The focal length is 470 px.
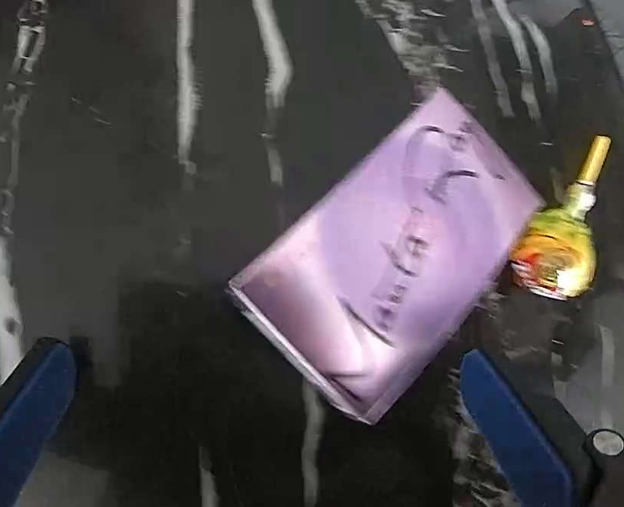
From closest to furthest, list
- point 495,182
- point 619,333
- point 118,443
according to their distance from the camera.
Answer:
point 118,443, point 495,182, point 619,333

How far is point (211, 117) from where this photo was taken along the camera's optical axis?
0.439ft

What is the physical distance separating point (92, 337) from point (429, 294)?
92 mm

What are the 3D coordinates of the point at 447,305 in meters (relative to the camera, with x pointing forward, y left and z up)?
(0.126, -0.037, -0.015)

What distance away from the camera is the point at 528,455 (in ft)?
0.264

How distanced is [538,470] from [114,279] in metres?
0.113

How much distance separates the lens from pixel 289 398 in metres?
0.128

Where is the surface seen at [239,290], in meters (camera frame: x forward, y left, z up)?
(0.112, 0.017, -0.009)

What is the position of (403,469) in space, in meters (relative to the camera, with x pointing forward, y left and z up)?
(0.133, -0.029, -0.067)

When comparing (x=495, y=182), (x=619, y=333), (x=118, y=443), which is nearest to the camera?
(x=118, y=443)

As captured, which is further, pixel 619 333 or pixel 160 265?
pixel 619 333

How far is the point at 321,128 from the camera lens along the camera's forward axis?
0.466 ft

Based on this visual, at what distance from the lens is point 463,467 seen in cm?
13.8

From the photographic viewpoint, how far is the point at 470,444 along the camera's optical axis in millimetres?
140

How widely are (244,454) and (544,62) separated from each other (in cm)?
19.0

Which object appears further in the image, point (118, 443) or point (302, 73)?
point (302, 73)

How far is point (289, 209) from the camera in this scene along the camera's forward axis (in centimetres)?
13.6

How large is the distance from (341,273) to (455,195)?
1.65 inches

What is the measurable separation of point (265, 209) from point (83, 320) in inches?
2.38

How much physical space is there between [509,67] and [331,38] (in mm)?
76

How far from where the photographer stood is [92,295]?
11.8cm

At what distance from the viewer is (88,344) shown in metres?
0.116

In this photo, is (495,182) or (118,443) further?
(495,182)
